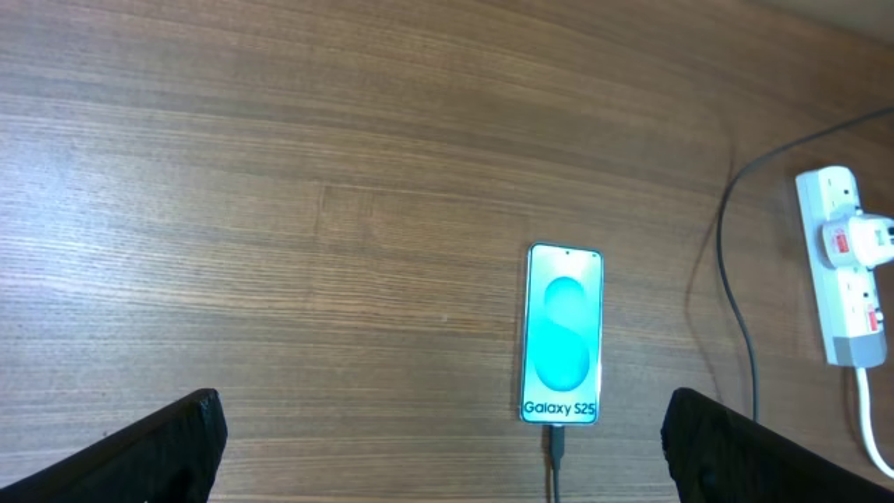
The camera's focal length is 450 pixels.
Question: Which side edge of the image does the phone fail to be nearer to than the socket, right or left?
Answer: right

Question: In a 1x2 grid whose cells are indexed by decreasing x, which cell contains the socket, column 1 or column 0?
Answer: column 0

